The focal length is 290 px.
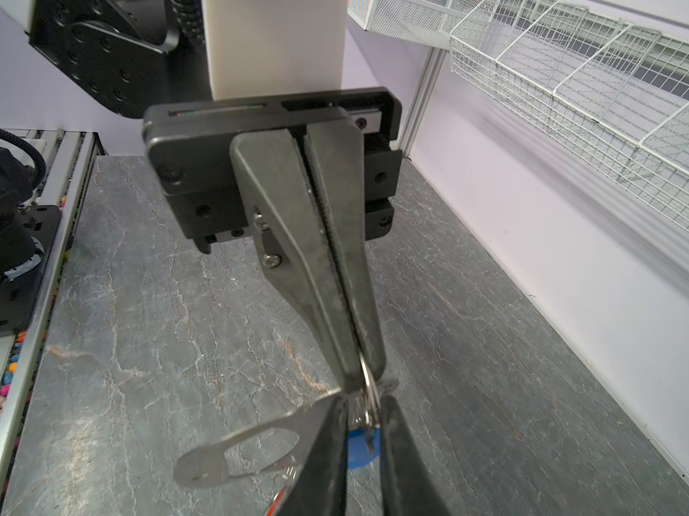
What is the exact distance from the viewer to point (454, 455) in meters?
0.34

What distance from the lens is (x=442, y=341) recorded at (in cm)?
44.1

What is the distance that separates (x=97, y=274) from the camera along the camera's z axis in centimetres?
40.4

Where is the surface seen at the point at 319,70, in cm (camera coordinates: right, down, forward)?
(-1.0, -7.5, 12.2)

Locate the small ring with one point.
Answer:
(369, 380)

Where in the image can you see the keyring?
(275, 425)

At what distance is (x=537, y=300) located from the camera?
545mm

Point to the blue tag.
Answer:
[364, 452]

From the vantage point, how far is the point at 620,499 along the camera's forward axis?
0.34 meters

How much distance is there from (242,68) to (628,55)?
0.55 m

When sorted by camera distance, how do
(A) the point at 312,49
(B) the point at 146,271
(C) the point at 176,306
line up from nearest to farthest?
1. (A) the point at 312,49
2. (C) the point at 176,306
3. (B) the point at 146,271

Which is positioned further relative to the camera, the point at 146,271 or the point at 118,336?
the point at 146,271

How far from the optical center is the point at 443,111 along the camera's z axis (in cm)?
72.1

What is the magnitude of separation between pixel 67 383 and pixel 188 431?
0.432ft

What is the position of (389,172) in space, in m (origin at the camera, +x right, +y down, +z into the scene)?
(0.024, -0.041, 0.145)

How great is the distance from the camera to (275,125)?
0.10 meters

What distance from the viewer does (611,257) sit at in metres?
0.44

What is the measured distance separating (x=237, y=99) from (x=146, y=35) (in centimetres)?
8.7

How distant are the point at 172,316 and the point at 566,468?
526mm

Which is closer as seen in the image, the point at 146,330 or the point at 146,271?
the point at 146,330
